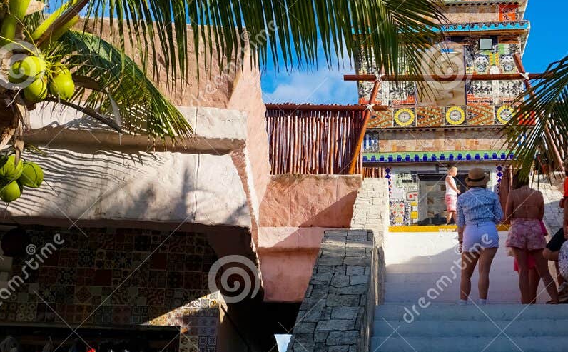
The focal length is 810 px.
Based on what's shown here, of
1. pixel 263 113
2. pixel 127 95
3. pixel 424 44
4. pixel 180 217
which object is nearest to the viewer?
pixel 424 44

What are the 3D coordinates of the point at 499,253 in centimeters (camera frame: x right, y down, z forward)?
(285, 103, 1058)

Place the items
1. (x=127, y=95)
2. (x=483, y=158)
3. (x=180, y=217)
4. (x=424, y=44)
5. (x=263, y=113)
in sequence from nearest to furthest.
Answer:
(x=424, y=44)
(x=127, y=95)
(x=180, y=217)
(x=263, y=113)
(x=483, y=158)

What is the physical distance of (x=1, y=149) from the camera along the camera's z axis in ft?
20.7

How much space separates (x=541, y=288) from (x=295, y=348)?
4.57 meters

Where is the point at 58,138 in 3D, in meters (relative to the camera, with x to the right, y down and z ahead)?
(-2.38, -0.39, 8.85)

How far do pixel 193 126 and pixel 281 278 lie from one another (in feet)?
8.52

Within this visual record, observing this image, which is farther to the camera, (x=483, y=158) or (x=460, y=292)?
(x=483, y=158)

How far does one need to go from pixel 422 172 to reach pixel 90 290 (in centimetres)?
986

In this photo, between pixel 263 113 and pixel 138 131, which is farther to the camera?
pixel 263 113

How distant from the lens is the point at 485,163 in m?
17.8

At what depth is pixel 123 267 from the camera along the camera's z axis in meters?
10.0

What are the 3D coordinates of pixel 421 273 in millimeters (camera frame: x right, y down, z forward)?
(1592, 1132, 9331)

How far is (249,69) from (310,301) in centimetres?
432

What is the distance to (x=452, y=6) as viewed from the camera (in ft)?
68.5

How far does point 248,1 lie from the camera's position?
5567 millimetres

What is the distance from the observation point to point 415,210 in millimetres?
17597

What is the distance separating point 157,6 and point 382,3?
4.95 ft

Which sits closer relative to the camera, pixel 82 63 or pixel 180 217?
pixel 82 63

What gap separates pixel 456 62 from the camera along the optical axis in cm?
2002

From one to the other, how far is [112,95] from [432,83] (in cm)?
1297

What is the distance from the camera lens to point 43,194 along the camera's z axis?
854 centimetres

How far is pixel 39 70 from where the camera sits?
5106 mm
